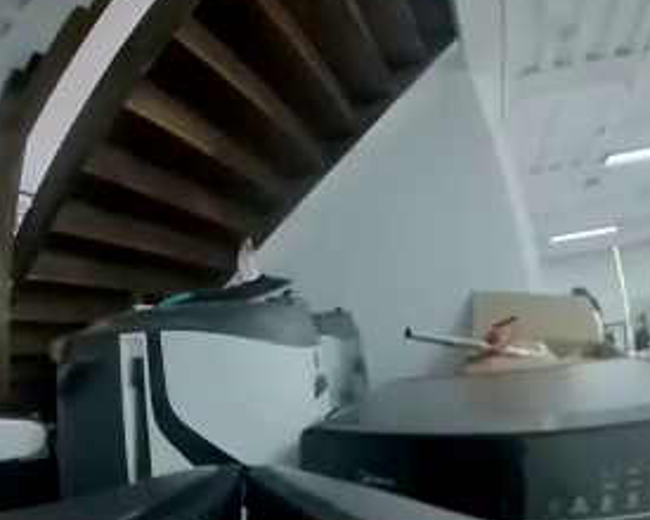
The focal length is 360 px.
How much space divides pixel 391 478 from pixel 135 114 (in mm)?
1267

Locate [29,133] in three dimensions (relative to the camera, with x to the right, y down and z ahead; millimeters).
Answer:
(-1238, -586, 1174)

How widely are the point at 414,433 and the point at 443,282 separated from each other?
1569mm

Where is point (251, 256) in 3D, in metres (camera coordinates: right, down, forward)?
(-0.226, -0.012, 1.095)

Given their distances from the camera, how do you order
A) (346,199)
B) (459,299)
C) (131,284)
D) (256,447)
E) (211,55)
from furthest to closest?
(346,199) > (459,299) > (131,284) > (211,55) > (256,447)

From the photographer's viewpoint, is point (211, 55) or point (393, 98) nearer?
point (211, 55)

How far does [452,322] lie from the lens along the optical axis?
1.81m

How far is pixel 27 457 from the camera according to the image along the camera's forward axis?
142mm

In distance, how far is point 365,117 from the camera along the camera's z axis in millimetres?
2041

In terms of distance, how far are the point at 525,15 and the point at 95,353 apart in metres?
2.80

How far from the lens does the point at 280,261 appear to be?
213.0 cm

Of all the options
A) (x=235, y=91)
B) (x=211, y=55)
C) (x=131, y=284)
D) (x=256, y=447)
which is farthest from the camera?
(x=131, y=284)

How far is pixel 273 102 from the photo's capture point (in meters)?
1.54

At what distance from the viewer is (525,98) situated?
8.242 ft

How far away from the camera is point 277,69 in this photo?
146.6 centimetres

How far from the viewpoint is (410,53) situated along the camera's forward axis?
1.90 meters

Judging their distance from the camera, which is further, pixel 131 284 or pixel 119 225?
pixel 131 284

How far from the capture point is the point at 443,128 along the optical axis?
197.7 cm

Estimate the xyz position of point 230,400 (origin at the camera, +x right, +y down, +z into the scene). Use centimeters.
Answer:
(-17.9, 27.7, 64.7)

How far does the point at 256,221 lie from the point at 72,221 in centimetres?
108.5

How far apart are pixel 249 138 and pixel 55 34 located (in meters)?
1.04

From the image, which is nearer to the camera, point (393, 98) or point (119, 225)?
point (119, 225)

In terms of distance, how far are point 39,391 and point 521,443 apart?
2.14 metres
